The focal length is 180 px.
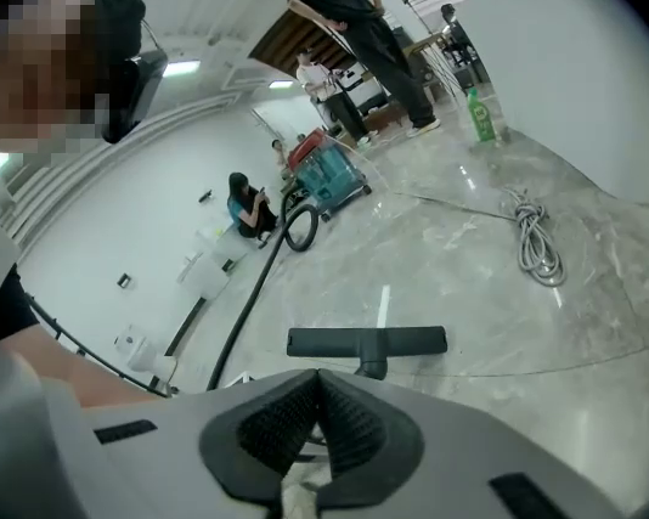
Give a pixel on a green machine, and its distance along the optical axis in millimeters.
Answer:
(331, 173), 989 millimeters

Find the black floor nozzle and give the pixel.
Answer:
[368, 343]

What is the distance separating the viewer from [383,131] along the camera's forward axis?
8.030 ft

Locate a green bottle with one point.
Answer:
(481, 116)

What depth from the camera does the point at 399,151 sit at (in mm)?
1255

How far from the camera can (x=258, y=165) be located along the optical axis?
12.970ft

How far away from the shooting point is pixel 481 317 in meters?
0.27

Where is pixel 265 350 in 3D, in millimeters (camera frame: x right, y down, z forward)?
(-218, 333, 609)

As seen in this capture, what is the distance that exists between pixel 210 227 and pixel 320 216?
204.9 cm

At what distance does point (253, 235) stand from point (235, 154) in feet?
8.55

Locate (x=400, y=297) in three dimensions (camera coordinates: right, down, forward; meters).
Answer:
(0.183, 0.088, 0.420)

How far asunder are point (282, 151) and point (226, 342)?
432.2 cm

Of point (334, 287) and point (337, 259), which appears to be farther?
point (337, 259)

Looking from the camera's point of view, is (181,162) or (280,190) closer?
(181,162)

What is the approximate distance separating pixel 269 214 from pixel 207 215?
4.961 ft

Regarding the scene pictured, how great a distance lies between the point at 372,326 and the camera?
0.41m

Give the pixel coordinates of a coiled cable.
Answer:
[539,246]

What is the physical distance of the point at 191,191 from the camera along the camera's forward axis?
2720mm

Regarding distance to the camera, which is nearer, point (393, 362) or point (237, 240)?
point (393, 362)

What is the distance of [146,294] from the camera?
1.90 meters

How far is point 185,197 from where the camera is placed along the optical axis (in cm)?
261.8
